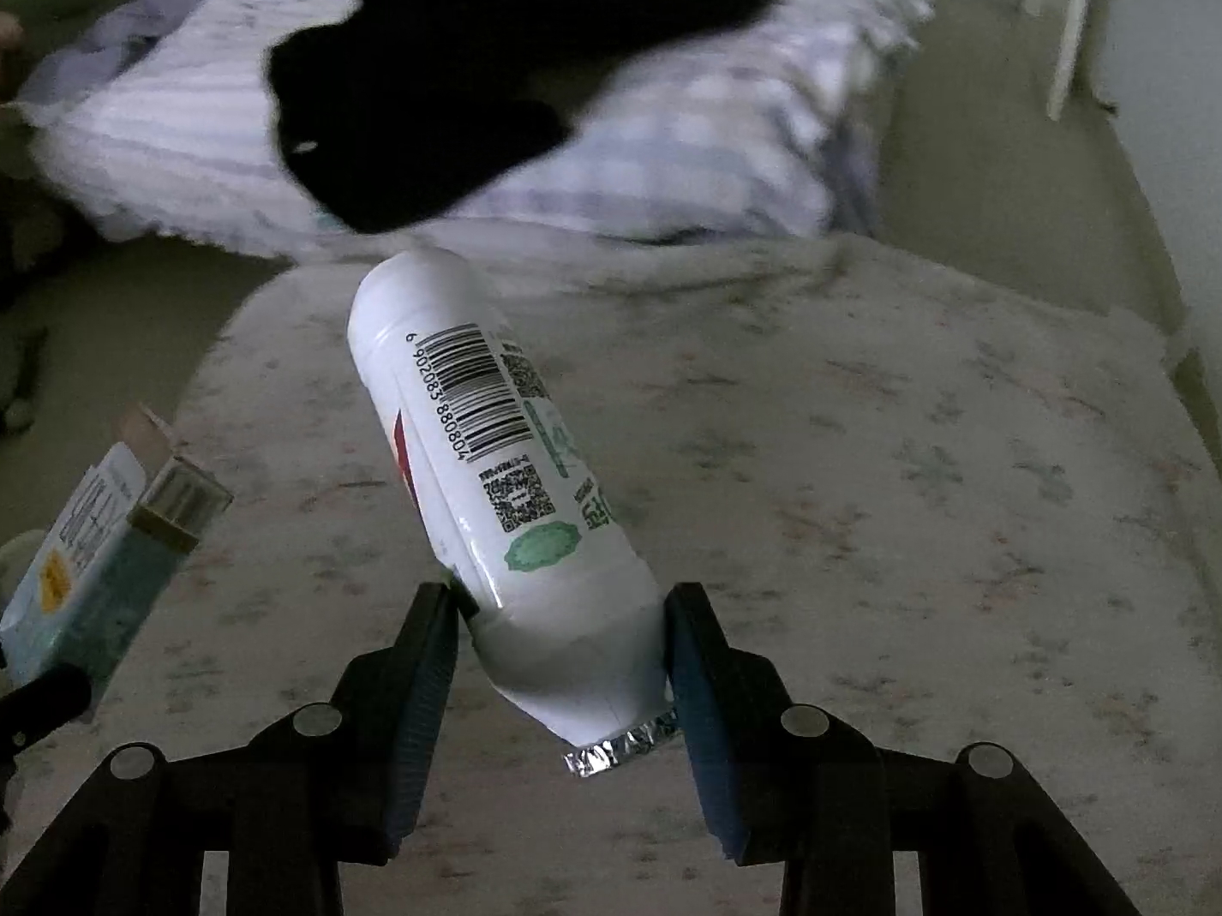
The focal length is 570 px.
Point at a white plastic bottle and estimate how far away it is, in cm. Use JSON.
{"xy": [495, 469], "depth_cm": 10.8}
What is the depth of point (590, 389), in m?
0.358
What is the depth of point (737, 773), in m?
0.062
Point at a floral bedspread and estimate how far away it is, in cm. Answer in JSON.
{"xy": [864, 495], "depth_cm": 28.5}
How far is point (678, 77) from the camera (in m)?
0.321
